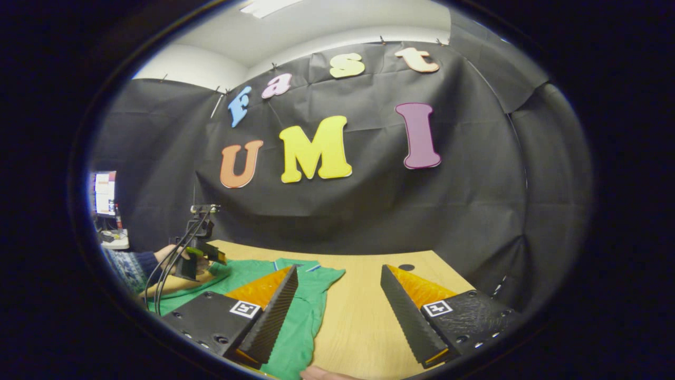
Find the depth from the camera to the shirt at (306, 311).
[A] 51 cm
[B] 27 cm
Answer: [B] 27 cm
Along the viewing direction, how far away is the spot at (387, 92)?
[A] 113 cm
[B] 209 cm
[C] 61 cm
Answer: [C] 61 cm
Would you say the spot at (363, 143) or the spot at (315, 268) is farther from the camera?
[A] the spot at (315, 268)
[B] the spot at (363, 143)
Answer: [B] the spot at (363, 143)
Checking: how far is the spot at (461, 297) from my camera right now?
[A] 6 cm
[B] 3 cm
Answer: [A] 6 cm
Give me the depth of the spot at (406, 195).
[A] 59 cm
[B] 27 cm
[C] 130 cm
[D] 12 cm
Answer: [A] 59 cm
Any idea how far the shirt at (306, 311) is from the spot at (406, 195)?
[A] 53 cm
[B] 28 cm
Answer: [A] 53 cm
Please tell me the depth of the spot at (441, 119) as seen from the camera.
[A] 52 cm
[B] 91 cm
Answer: [A] 52 cm
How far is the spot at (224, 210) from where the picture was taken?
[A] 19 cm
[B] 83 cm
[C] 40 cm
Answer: [B] 83 cm
